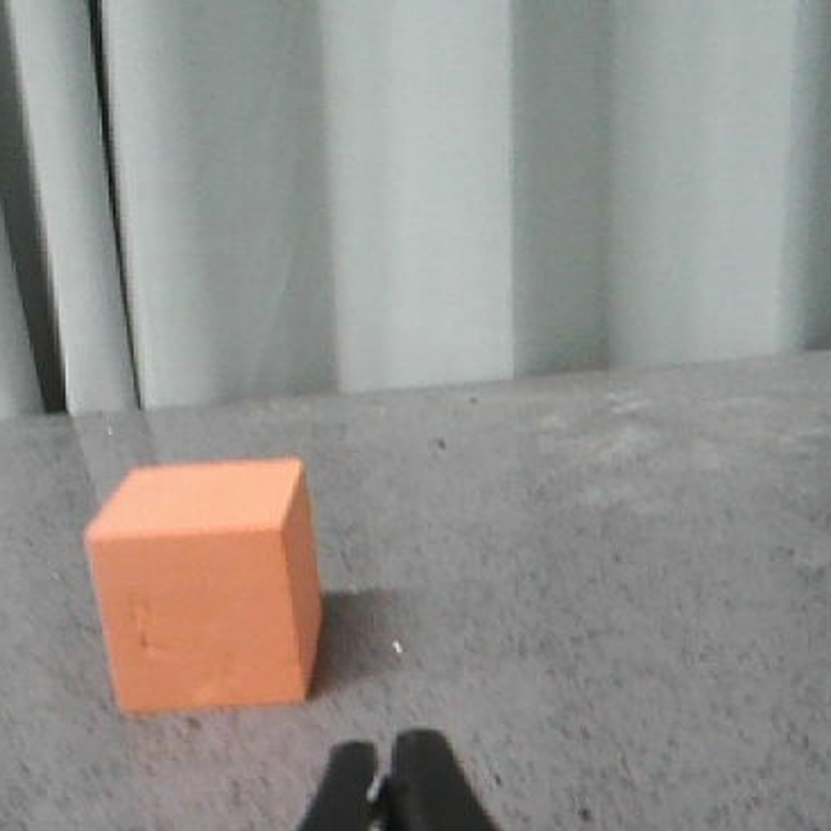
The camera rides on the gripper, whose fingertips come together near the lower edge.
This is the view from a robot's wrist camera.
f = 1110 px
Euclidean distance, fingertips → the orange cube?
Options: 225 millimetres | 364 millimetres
225 millimetres
